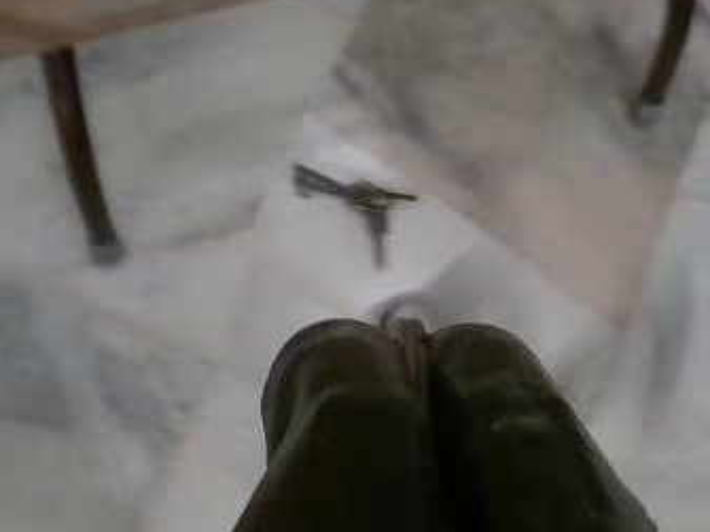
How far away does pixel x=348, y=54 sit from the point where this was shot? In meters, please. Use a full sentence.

Seen from the camera, pixel x=348, y=54 lies at a depth of 0.751 meters.

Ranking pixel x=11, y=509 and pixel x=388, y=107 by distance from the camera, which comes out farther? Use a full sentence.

Seen from the camera, of pixel x=11, y=509 and pixel x=388, y=107 the further one is pixel x=388, y=107.

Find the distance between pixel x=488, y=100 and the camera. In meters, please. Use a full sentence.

Looking through the camera, pixel x=488, y=100 is about 0.755 meters away.

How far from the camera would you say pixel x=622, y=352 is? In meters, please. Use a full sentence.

Pixel x=622, y=352 lies at roughly 0.719 meters from the camera.

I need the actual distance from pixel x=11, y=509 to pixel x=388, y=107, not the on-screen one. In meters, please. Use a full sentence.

The 3D distance between pixel x=11, y=509 and pixel x=388, y=107 comes to 0.443 meters.

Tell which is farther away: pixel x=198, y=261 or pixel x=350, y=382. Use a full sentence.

In this photo, of pixel x=198, y=261 and pixel x=350, y=382, the more distant one is pixel x=198, y=261.

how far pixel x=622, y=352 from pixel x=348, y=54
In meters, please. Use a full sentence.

The Euclidean distance from pixel x=622, y=352 to pixel x=348, y=54 measures 0.347 meters.

